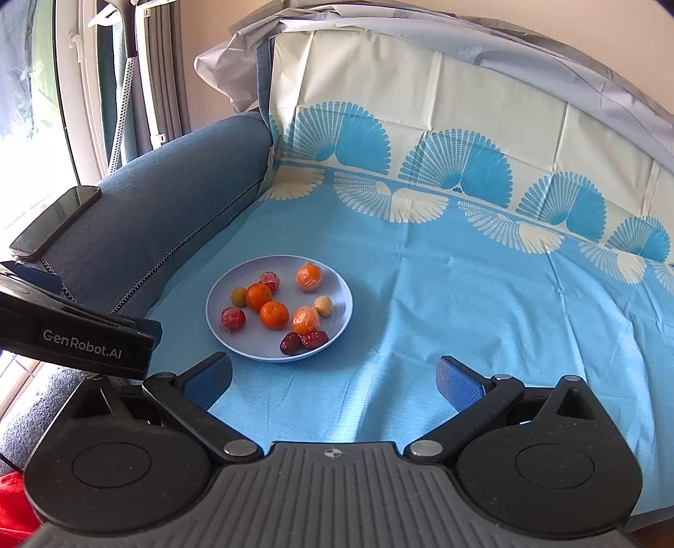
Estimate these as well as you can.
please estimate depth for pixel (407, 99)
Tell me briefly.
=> Around 61.2 centimeters.
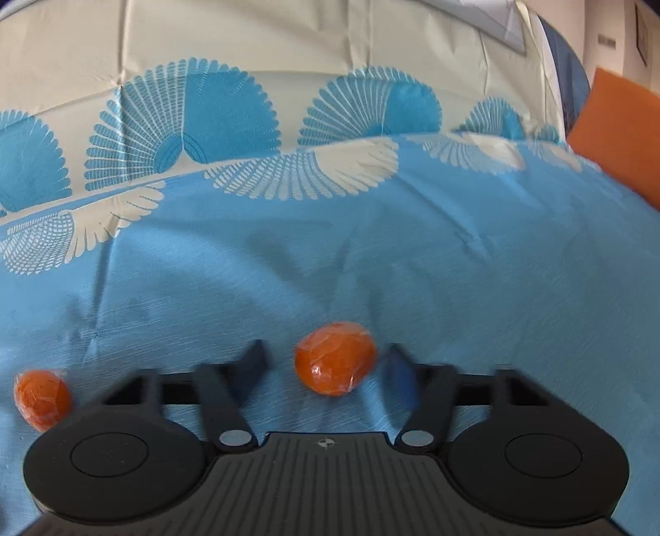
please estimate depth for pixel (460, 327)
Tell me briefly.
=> Around 17.7 centimeters.
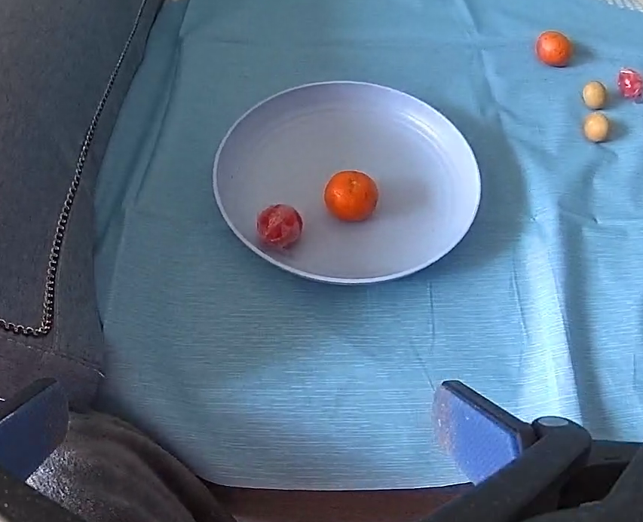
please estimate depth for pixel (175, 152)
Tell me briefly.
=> Around 43.9 centimeters.
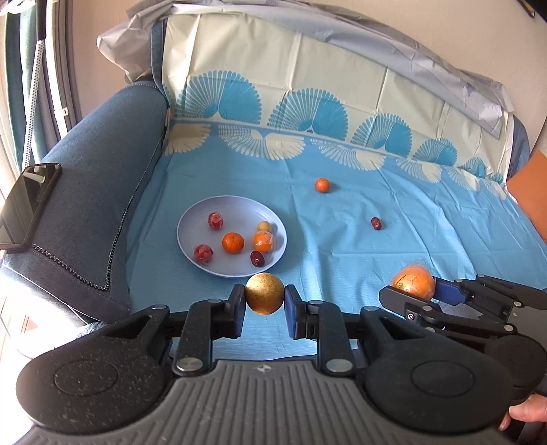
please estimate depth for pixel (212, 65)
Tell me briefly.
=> Around 62.2 centimeters.
